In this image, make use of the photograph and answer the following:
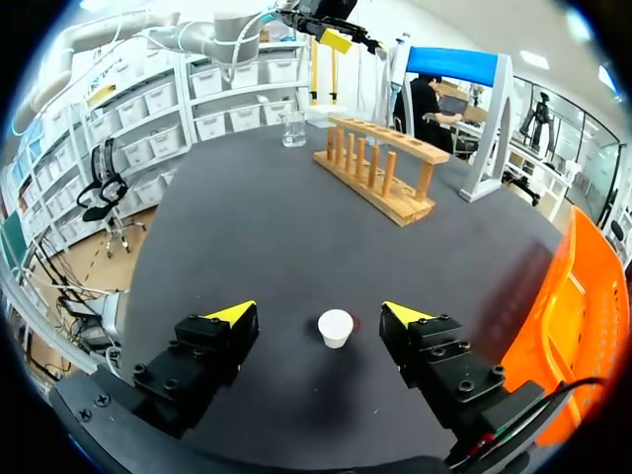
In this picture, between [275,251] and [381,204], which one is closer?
[275,251]

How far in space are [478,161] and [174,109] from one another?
2041mm

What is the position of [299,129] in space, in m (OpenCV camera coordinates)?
(-0.048, -0.237, 0.450)

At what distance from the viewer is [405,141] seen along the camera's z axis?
0.226m

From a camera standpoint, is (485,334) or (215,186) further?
(215,186)

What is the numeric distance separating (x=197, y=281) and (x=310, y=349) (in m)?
0.126

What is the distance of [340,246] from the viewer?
0.211m

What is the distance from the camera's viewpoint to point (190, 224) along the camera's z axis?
9.68 inches

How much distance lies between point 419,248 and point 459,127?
1919 millimetres

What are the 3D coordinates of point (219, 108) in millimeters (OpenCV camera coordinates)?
(-1048, -1277, 1717)

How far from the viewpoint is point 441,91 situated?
2.363 metres

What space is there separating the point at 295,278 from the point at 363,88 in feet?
9.500

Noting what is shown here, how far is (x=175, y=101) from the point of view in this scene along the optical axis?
4.019 ft

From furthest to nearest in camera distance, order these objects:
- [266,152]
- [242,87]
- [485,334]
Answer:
[242,87] > [266,152] > [485,334]

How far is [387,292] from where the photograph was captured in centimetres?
16.5

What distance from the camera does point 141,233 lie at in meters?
1.410

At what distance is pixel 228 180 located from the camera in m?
0.346
